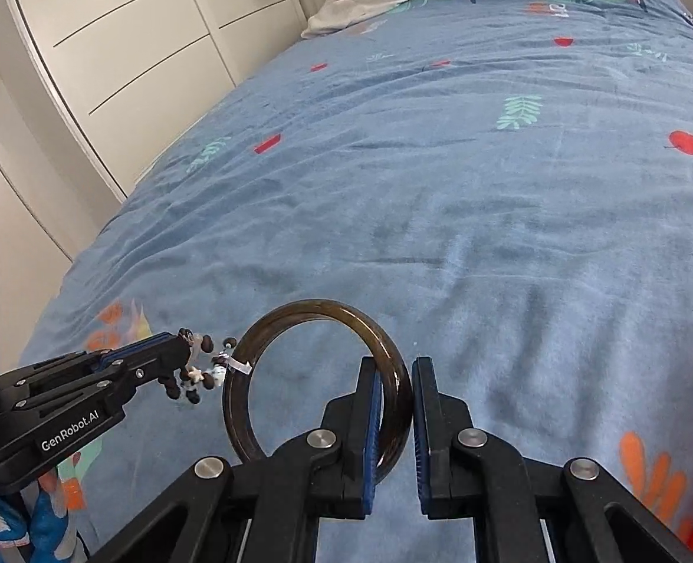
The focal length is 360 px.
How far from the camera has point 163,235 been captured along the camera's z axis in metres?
0.451

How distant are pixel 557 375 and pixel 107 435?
0.398 m

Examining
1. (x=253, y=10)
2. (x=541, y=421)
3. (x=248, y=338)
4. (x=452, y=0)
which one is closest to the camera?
(x=248, y=338)

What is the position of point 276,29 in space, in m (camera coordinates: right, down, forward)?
(-0.406, -1.274, 1.517)

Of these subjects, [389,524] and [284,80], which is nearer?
[389,524]

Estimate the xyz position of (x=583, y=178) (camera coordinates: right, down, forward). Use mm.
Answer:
(201, -90, 256)

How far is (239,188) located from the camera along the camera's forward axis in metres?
0.441

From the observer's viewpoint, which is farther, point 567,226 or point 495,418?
point 567,226

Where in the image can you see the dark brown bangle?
[293,343]

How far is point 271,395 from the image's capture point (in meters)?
0.246

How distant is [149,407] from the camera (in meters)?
0.290

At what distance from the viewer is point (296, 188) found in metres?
0.392

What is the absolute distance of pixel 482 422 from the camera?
6.93 inches

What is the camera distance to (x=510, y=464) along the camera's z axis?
0.066 meters

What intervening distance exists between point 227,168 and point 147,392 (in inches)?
13.51

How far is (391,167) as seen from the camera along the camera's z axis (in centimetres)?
35.2

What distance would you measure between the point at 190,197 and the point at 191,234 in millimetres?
104

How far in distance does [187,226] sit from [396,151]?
0.278 meters
